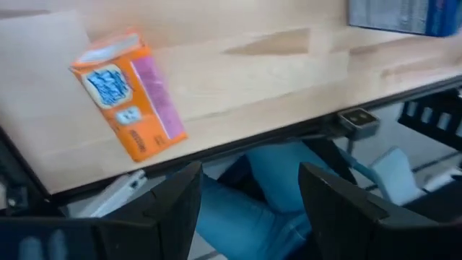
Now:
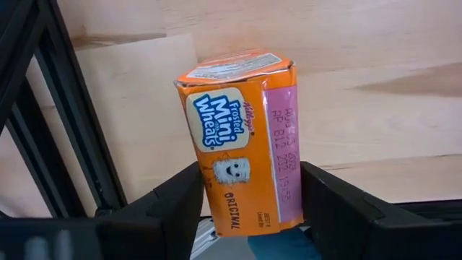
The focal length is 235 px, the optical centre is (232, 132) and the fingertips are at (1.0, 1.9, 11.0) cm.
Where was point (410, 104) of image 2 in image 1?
[260, 61]
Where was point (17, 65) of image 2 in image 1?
out of view
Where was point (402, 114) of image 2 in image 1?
[256, 69]
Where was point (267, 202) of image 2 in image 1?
[157, 128]
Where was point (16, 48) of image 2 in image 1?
out of view
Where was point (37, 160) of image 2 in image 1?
out of view
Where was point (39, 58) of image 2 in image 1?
out of view
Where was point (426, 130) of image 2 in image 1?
[273, 78]
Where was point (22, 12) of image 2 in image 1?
out of view
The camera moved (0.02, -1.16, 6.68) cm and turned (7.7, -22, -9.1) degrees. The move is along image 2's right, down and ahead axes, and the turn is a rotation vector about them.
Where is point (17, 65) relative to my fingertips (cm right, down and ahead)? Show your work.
Same point in image 1: out of view, so can't triangulate
Depth by eye ≈ 14.8 cm
Right of the camera ≈ -13.7 cm
Down from the camera ≈ -4.3 cm
From the fingertips = (right, down, depth) − fingertips = (-13.7, -4.3, 14.8) − (1.0, 1.9, 11.0) = (-14.7, -6.2, 3.8) cm
Is that point where the fingertips would close? no
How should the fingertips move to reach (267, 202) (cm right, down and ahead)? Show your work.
Same point in image 1: (157, 128)
Lens distortion: small
Corrected for the turn = (157, 128) rotated by (-7.7, 22, 9.1) degrees = (248, 155)
Disparity in y = 155 − 202 = -47 px
Pixels from centre = 155 − 132 = 23 px
Depth = (focal length × move down − pixels from centre × move ahead) / disparity = (235 × (-1.16) − 23 × 6.68) / (-47) = (-272.6 − 153.64) / (-47) = -426.24 / (-47) = 9.1 cm
Right of the camera = (x − centre x) × depth / focal length = (267 − 232) × 9.1 / 235 = 1.4 cm
Down from the camera = (y − centre y) × depth / focal length = (202 − 132) × 9.1 / 235 = 2.7 cm
From the fingertips = (right, down, depth) − fingertips = (1.4, 2.7, 9.1) − (1.0, 1.9, 11.0) = (0.4, 0.8, -1.9) cm
Is that point where the fingertips would close? yes
